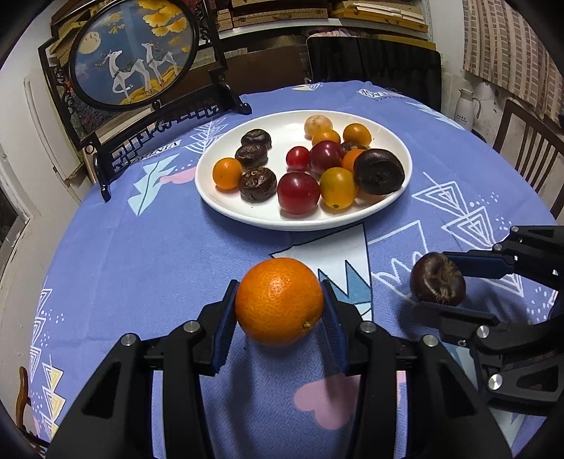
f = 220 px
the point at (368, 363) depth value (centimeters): 5.9
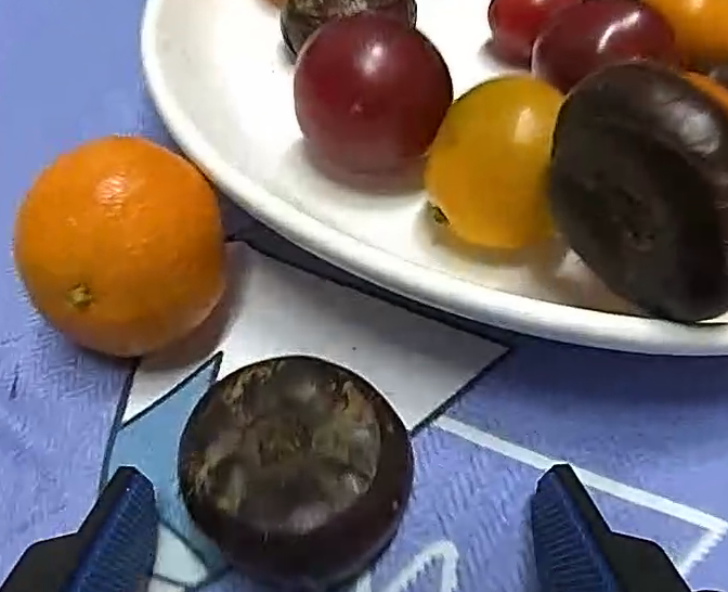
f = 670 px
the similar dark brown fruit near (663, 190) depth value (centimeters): 9.5
